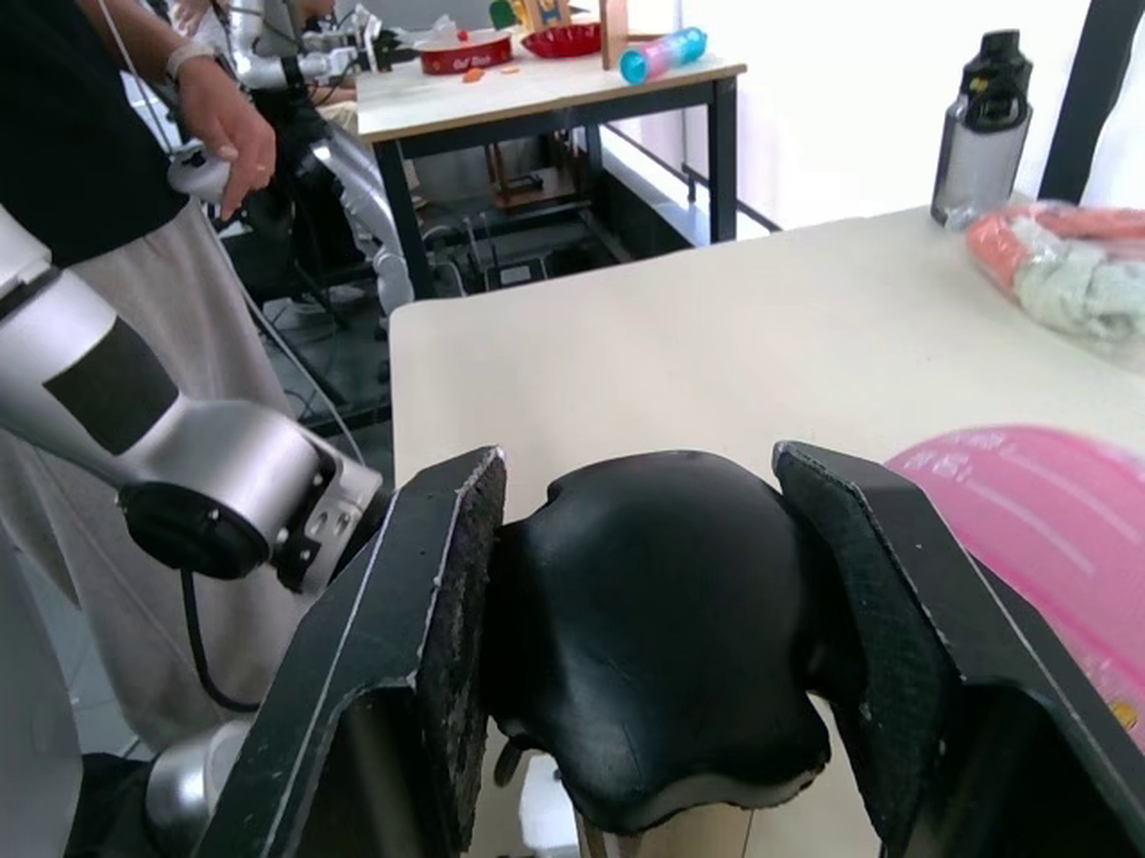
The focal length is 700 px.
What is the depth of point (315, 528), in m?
0.331
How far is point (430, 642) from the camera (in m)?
0.062
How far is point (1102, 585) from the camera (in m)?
0.242
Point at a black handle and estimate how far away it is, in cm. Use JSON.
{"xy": [653, 628], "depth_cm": 7.0}
